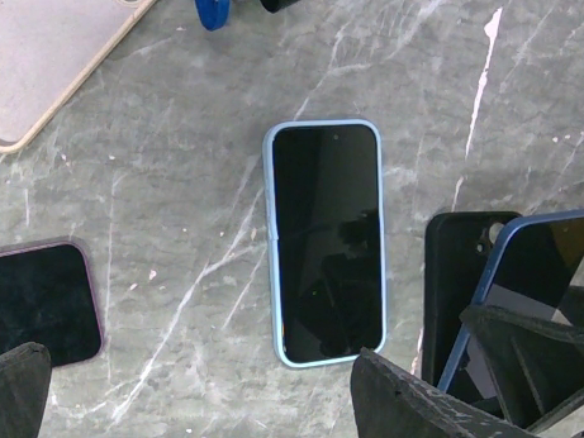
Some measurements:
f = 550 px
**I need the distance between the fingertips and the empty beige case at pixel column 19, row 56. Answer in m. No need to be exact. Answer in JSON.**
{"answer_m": 0.23}

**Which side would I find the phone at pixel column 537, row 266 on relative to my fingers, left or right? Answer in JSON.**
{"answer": "right"}

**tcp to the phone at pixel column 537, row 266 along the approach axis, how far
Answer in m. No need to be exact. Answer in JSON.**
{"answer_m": 0.16}

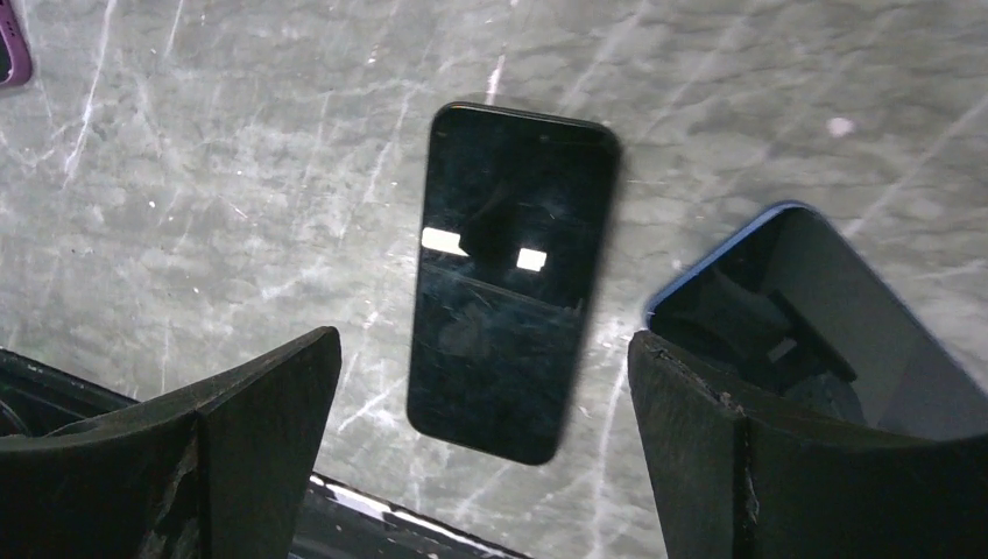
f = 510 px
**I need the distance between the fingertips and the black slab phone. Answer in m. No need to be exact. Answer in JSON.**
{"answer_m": 0.06}

